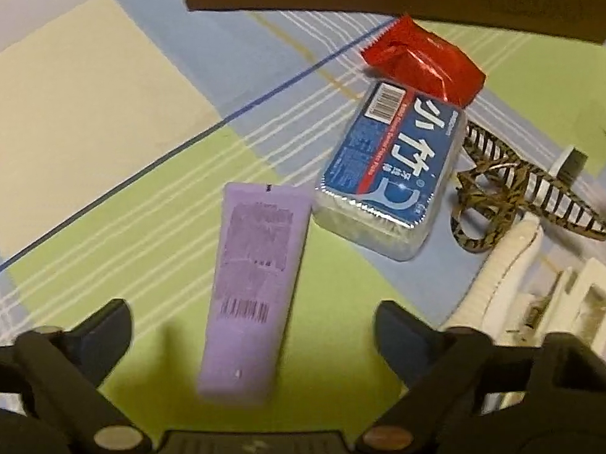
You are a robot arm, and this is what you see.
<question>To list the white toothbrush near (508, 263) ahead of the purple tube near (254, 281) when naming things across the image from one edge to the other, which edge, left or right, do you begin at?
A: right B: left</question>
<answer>A</answer>
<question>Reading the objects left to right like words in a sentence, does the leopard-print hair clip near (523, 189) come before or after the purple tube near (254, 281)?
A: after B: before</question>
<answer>A</answer>
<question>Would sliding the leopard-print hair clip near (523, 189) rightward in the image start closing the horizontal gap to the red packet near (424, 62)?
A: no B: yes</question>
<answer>A</answer>
